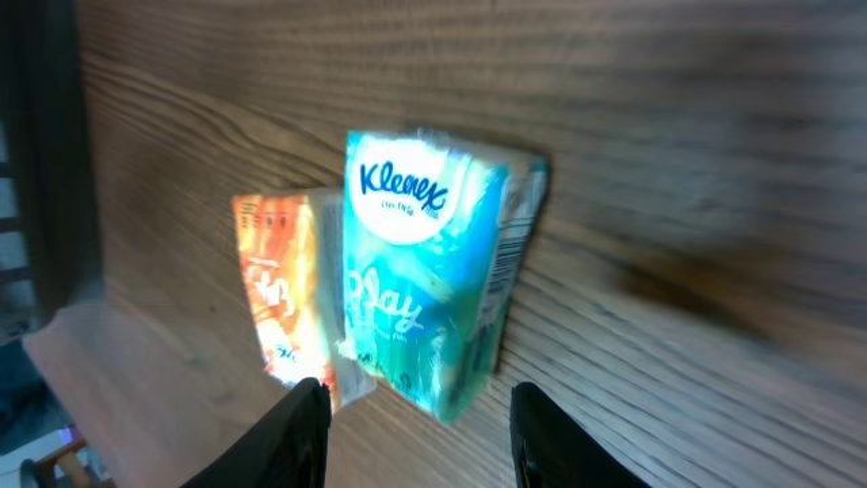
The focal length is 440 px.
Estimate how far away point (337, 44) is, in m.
0.155
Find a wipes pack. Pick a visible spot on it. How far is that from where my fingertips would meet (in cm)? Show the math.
Where the fingertips would meet: pixel (428, 403), depth ≈ 9.5 cm
Wipes pack: pixel (443, 191), depth ≈ 10.6 cm
Forward = object depth - fingertip depth = 10.6 - 9.5 = 1.1 cm
Right of the fingertips ≈ 0.4 cm
Down from the fingertips ≈ -4.7 cm
Straight-line distance = √(forward² + right² + down²) = √(1.1² + 0.4² + (-4.7)²) = 4.8 cm
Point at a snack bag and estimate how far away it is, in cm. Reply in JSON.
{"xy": [287, 224], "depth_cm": 14.2}
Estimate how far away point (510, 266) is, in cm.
12.1
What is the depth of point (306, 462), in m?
0.080
